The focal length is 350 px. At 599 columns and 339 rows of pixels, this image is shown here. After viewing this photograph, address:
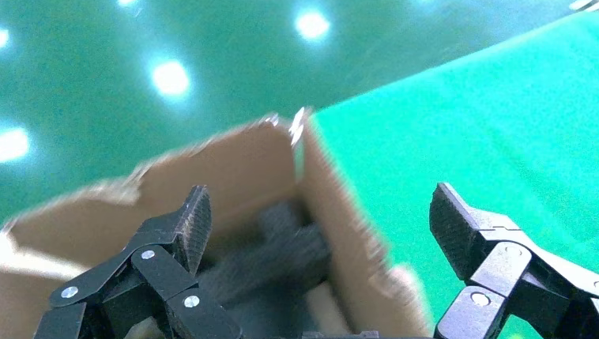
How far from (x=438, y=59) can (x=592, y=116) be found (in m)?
0.24

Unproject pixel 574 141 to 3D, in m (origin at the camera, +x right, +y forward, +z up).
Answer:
(0.398, 0.495, 0.040)

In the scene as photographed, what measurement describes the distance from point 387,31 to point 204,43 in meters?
0.30

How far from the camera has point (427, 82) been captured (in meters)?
0.53

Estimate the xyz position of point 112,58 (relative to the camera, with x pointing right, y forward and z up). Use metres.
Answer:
(-0.290, 0.533, 0.173)

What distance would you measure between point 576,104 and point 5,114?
84.3cm

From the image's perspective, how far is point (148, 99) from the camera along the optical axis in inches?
19.95

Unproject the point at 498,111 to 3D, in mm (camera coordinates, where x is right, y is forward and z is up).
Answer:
(295, 511, 86)

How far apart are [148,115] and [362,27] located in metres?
0.36

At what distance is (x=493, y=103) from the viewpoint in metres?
0.52

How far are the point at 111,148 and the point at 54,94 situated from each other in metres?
0.13

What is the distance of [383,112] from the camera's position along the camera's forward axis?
0.51 metres

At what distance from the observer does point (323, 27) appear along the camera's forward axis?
56.6 centimetres

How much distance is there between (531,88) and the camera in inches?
20.86

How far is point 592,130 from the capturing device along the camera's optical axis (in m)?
0.50

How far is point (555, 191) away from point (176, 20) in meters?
0.62

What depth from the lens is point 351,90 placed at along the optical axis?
52.1 cm

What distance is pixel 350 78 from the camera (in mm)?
529
